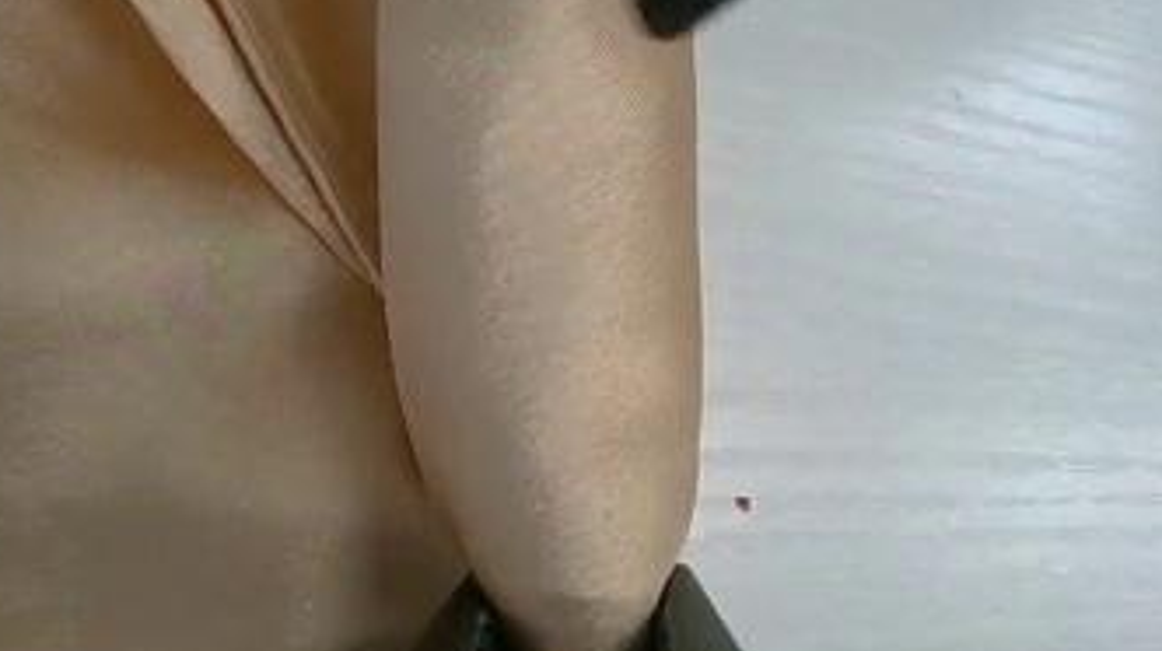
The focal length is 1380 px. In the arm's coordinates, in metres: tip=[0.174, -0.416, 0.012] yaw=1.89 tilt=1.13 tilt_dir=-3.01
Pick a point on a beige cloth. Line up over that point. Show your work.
Beige cloth: pixel (68, 141)
Going straight down, the gripper lands at: (567, 600)
Offset right in the image ≈ -0.055 m
Offset up in the image ≈ 0.045 m
Image right, in the arm's axes = (cos(yaw), sin(yaw)) = (cos(1.89), sin(1.89)) = (-0.314, 0.949)
Image up, in the arm's axes = (-sin(yaw), cos(yaw)) = (-0.949, -0.314)
Move = offset right × image right + offset up × image up = -0.055 × (-0.314, 0.949) + 0.045 × (-0.949, -0.314) = (-0.025, -0.066) m
New position = tip + move = (0.174, -0.416) + (-0.025, -0.066) = (0.149, -0.482) m
Length of the move = √((-0.025)² + (-0.066)²) = 0.071 m
Lined up to begin with (within 0.02 m)? 0.071 ≥ 0.02, so no
